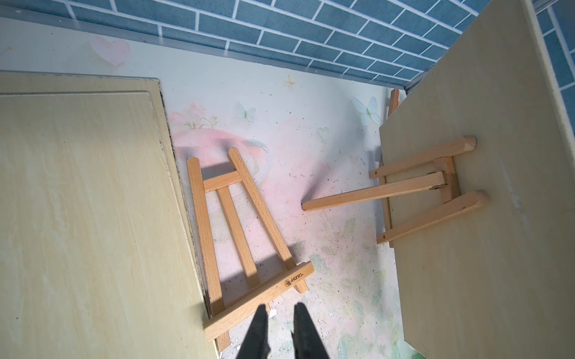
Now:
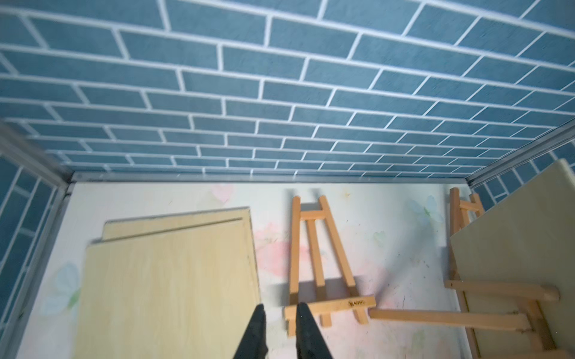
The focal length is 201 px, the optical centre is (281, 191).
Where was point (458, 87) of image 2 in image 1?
out of view
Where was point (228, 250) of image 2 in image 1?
[129, 131]
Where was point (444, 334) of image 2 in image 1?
[371, 219]
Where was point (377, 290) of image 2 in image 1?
[317, 183]
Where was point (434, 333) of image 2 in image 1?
[363, 218]
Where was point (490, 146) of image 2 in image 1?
[434, 39]
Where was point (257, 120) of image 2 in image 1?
out of view
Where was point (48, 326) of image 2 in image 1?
out of view
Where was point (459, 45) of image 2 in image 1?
out of view
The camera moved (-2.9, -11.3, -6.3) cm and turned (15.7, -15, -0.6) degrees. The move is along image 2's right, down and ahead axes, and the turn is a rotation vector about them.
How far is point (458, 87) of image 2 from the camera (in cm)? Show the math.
Same point in image 1: out of view, so can't triangulate
Depth by eye: about 36.4 cm
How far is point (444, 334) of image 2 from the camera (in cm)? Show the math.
Same point in image 1: (371, 219)
Lens distortion: small, but non-square pixels can throw off triangulation
Depth by eye: about 46.4 cm
